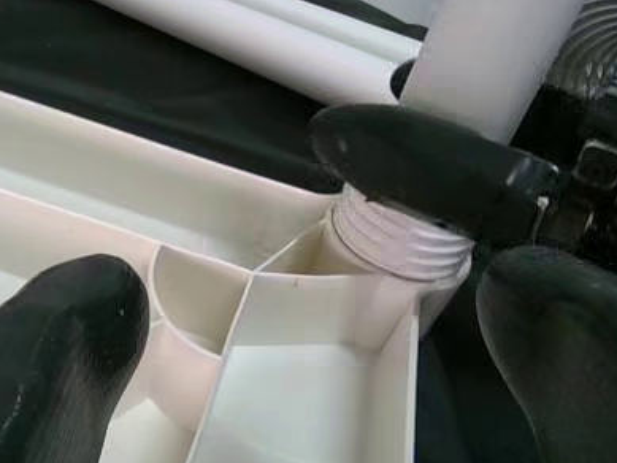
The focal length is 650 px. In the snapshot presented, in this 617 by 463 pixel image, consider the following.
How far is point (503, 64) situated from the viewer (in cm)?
16.5

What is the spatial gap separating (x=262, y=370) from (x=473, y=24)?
4.79 inches

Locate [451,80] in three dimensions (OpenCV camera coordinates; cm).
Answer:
(3.7, -4.0, 17.2)

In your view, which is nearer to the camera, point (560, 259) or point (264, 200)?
point (560, 259)

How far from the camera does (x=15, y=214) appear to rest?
204 mm

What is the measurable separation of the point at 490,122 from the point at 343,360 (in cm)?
9.6

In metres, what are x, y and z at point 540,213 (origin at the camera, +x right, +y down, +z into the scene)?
(0.054, -0.004, 0.157)

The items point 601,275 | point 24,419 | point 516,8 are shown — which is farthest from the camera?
point 516,8

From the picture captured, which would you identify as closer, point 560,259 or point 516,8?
point 560,259

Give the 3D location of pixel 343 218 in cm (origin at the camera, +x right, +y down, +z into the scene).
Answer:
(1.1, -0.4, 21.5)

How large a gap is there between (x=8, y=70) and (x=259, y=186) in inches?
6.90

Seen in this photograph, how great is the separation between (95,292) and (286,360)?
14.2cm

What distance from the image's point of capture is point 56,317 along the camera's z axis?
0.071 metres

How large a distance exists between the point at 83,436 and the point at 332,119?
5.07 inches

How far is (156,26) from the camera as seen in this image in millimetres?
394

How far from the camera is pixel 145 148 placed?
24.0 centimetres

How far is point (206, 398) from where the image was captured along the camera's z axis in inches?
7.25

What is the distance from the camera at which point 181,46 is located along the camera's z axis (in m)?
0.398

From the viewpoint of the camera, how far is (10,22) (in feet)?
1.193

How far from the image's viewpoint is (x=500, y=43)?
0.540 feet

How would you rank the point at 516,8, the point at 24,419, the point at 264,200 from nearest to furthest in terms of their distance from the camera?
the point at 24,419 → the point at 516,8 → the point at 264,200

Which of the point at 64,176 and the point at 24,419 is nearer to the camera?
the point at 24,419

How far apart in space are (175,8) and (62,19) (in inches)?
2.78
